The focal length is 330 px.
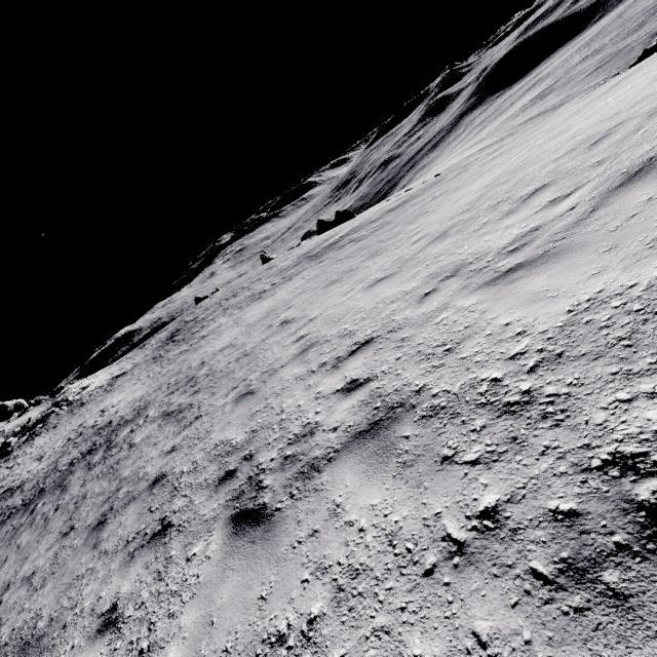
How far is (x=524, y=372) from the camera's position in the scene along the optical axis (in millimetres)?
2447

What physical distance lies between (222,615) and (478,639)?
2.20m

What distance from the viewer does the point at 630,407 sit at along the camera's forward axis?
5.71ft

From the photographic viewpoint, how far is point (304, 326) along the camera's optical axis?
912cm

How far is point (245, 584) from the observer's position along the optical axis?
279 centimetres

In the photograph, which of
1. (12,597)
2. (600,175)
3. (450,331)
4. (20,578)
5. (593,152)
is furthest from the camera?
(20,578)

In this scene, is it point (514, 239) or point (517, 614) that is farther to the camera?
point (514, 239)

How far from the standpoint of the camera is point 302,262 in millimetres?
23812

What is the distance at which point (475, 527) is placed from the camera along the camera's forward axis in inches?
72.1

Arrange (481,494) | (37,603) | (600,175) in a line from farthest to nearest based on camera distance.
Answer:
1. (37,603)
2. (600,175)
3. (481,494)

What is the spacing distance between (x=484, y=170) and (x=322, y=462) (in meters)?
12.4

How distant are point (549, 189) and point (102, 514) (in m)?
11.3

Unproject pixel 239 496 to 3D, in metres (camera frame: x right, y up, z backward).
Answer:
(-1.12, -2.12, -4.14)

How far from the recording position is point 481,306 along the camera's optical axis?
3762 mm

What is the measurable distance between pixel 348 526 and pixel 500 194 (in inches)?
287

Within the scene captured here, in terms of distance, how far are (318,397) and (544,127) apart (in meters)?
13.7

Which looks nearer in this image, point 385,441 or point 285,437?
point 385,441

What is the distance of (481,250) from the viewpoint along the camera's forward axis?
17.2 feet

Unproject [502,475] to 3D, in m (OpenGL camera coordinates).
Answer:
(1.03, -0.87, -1.95)

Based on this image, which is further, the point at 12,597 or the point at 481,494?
the point at 12,597

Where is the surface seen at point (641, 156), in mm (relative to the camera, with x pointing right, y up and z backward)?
(3769, 2073, -3961)

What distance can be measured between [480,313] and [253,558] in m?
3.34

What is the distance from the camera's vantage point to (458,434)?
2.43 m
